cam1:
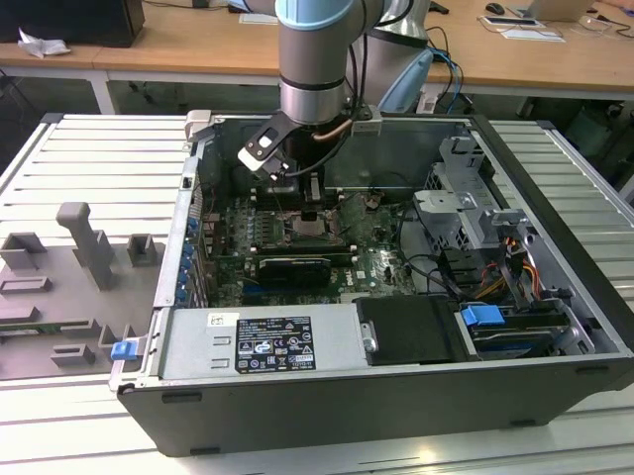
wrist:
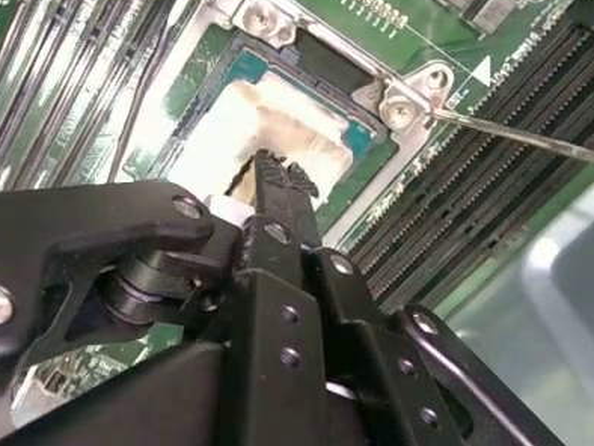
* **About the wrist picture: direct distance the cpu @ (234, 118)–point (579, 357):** 11.5 centimeters.
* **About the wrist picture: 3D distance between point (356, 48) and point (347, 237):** 6.0 centimeters.
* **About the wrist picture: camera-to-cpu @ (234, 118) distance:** 16.3 centimeters.
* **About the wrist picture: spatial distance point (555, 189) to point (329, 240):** 7.0 centimeters.
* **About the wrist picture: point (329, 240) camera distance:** 19.5 centimeters.
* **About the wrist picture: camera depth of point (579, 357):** 17.2 centimeters.
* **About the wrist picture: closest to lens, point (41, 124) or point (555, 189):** Point (41, 124).
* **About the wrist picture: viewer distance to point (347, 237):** 19.5 centimeters.
